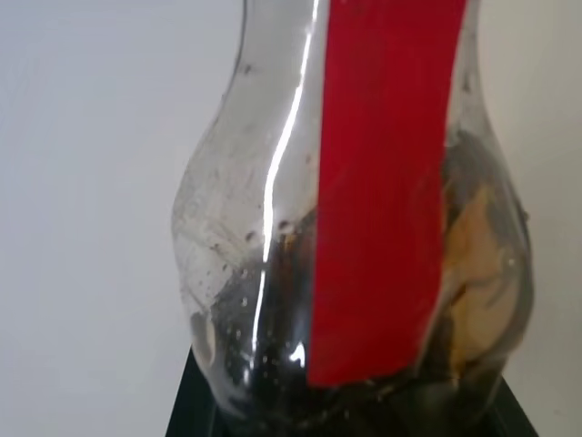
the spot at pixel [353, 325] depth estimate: 11 cm
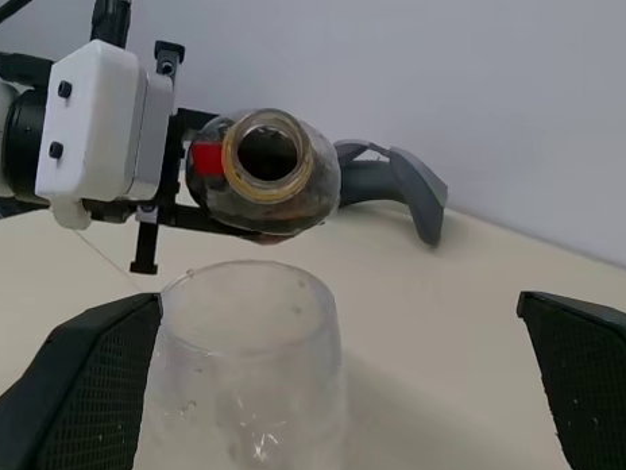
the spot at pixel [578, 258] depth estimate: 58 cm
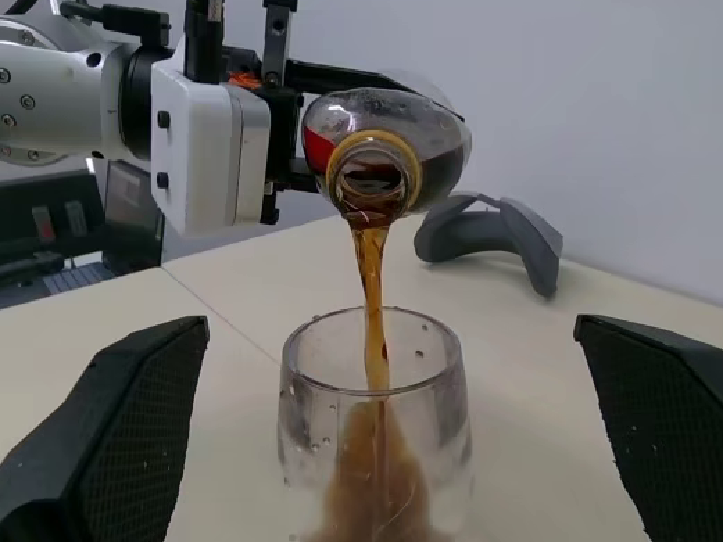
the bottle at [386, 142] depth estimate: 17 cm
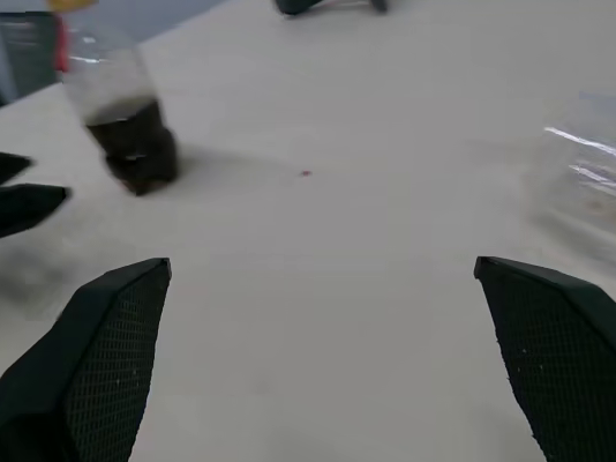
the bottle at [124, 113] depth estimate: 32 cm
